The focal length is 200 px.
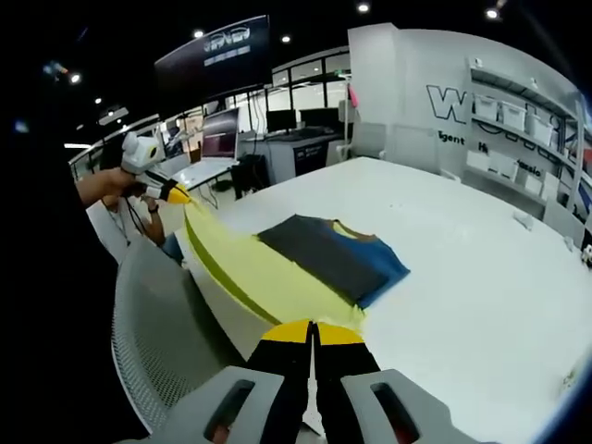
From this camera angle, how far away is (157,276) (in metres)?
0.255

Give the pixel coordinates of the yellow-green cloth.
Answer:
(245, 267)

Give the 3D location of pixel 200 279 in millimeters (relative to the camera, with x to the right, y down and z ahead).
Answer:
(-239, 110, 384)

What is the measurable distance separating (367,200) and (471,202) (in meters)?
0.506

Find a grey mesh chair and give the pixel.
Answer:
(153,324)

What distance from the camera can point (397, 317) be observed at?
0.281 meters

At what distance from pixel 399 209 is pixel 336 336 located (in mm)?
592

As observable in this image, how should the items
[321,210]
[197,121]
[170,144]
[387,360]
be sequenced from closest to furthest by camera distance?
[387,360] → [321,210] → [170,144] → [197,121]

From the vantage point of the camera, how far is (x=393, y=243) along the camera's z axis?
1.460 ft

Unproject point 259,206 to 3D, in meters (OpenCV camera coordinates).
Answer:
(-0.165, -0.086, 0.669)

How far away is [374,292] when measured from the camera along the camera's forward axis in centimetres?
32.9

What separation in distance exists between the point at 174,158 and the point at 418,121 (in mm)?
4418

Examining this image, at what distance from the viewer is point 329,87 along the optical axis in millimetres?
3098

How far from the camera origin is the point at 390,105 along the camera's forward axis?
201.6 cm

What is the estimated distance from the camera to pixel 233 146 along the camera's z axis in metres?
0.710

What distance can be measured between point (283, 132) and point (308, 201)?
8.663 ft

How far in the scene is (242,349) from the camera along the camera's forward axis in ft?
0.834

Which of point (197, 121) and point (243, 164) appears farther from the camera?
point (197, 121)

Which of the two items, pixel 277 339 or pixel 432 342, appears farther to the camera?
pixel 432 342
